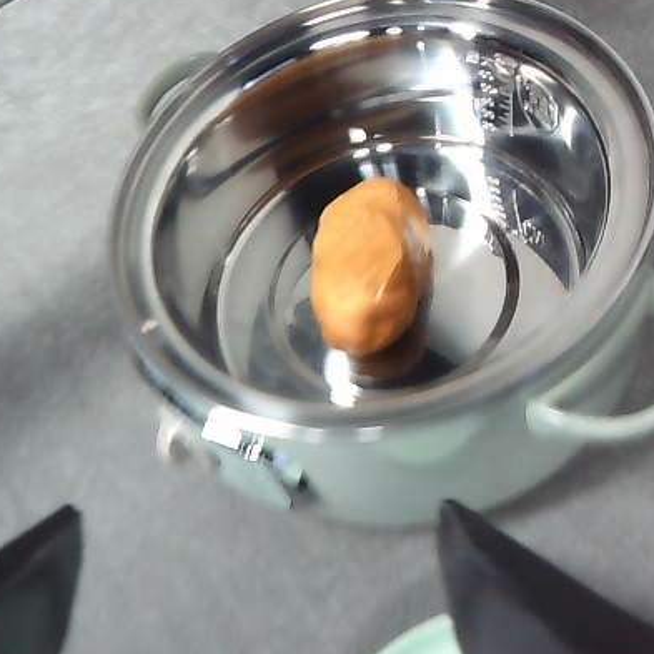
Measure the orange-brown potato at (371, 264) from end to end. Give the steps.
Real span ≈ 8.6 cm
Opposite edges: (371, 178), (371, 353)
Span in pixels = 353 - 178 = 175 px
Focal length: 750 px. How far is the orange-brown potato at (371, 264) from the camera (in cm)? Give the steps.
Distance from the camera = focal length × real span / span in pixels = 750 × 8.6 / 175 = 36.9 cm
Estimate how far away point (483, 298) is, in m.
0.397
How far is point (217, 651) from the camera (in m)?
0.387
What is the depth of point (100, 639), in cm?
40.9
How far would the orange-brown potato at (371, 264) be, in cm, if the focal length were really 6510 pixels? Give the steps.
Distance from the camera = focal length × real span / span in pixels = 6510 × 8.6 / 175 = 319.9 cm
